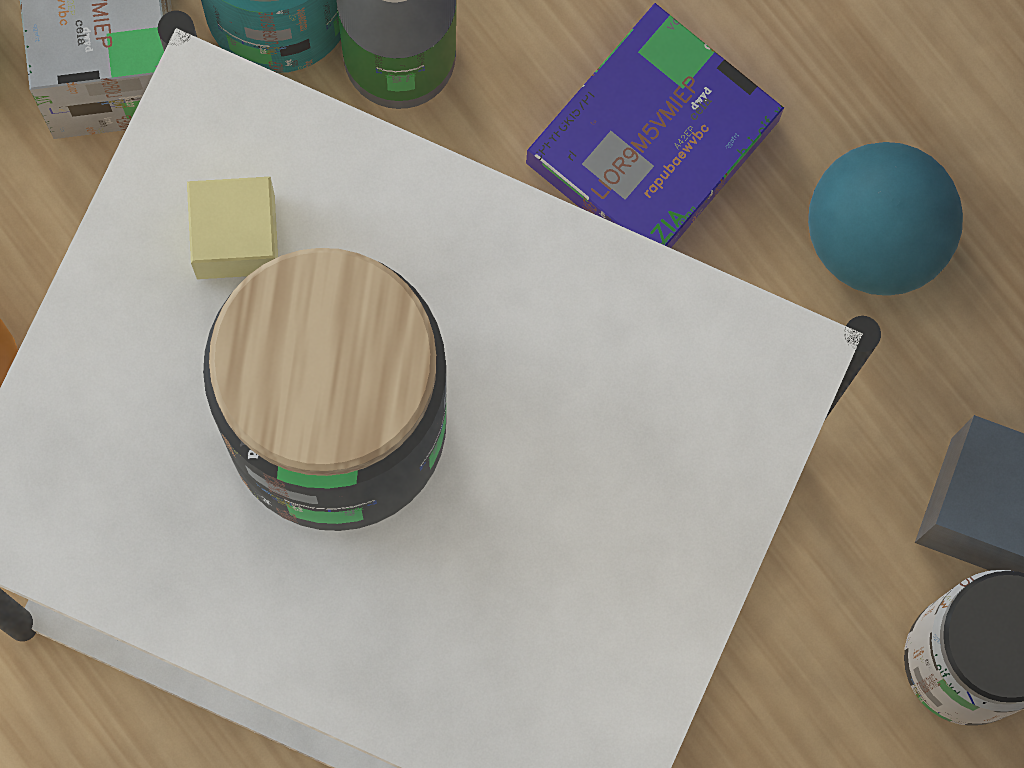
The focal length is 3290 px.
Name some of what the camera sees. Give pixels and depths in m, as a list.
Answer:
- ball [885,218]: 1.492 m
- block [231,226]: 1.225 m

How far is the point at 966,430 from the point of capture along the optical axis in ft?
4.88

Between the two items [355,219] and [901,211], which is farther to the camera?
[901,211]

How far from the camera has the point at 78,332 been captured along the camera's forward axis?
1.25m

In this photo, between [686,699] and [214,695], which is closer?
[686,699]

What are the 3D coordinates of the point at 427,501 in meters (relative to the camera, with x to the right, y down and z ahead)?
(-0.032, 0.044, 1.240)

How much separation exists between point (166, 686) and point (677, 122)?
0.35 m

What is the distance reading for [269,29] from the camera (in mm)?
1492

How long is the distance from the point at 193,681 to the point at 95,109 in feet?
0.88

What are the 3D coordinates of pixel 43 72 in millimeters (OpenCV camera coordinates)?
(-210, -140, 1475)

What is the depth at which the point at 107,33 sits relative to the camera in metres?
1.48

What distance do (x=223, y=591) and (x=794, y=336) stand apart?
0.24 meters

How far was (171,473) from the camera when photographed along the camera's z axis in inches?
48.82

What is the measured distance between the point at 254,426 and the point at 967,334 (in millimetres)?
545

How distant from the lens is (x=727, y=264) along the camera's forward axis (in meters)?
1.56

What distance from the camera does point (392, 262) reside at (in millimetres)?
1256

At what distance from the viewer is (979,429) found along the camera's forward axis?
1.48 metres

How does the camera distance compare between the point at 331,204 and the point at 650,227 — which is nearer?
the point at 331,204
